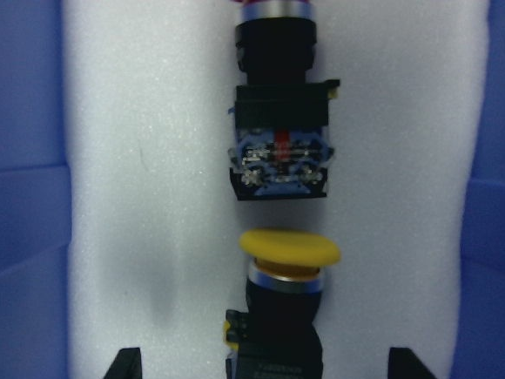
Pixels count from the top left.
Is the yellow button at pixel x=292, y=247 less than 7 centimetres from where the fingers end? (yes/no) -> Yes
